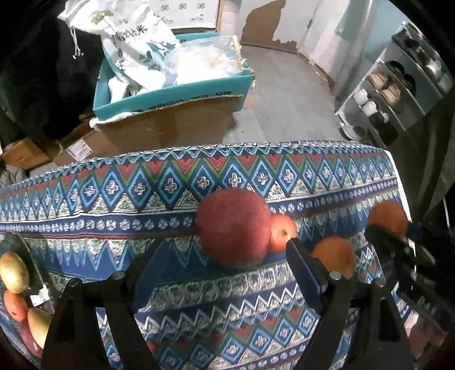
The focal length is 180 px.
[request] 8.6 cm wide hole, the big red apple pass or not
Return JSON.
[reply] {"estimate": true}
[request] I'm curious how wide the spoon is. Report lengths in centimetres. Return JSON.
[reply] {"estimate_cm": null}
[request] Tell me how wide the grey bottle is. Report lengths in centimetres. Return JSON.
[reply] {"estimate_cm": null}
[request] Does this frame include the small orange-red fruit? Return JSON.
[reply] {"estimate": true}
